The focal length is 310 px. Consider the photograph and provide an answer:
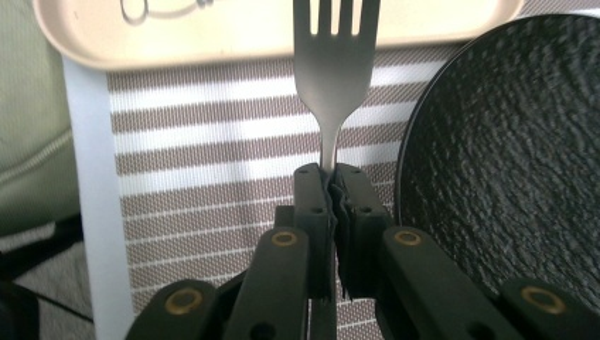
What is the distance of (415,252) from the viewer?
0.216ft

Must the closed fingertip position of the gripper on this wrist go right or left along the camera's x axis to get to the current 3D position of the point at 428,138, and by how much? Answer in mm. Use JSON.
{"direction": "right", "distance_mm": 60}

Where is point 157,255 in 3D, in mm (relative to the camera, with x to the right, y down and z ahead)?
(-76, 46, 165)

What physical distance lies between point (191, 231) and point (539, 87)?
0.217m

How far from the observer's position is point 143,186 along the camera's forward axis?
0.164 metres

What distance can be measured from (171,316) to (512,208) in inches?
7.75

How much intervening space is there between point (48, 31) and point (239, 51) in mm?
93

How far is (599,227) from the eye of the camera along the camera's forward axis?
0.614 feet

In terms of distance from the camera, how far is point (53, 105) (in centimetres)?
20.1

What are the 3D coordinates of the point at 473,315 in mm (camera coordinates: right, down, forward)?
(28, 23, 49)

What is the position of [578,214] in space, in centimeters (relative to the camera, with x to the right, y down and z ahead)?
(17.0, 2.7, 18.6)

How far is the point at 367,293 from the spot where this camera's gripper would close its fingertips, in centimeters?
4.3

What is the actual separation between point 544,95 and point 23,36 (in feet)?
1.040

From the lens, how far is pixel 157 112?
0.166m

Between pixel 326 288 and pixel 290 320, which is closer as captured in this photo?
pixel 290 320

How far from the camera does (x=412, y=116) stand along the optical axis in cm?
16.1

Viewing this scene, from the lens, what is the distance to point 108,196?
162mm

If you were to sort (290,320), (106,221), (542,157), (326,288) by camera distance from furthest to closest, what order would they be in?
(542,157) → (106,221) → (326,288) → (290,320)

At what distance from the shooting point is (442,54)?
0.617 ft

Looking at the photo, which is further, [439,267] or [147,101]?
[147,101]

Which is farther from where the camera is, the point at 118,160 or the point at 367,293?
the point at 118,160

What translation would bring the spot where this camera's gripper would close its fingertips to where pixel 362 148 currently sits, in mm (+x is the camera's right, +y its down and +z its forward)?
(28, -19, 68)

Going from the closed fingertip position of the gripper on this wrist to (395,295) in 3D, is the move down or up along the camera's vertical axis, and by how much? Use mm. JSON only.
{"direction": "down", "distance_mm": 21}

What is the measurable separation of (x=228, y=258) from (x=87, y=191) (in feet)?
0.270

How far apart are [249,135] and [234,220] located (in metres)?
0.048

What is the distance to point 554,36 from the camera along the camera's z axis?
6.85 inches

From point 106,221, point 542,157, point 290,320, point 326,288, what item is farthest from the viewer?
point 542,157
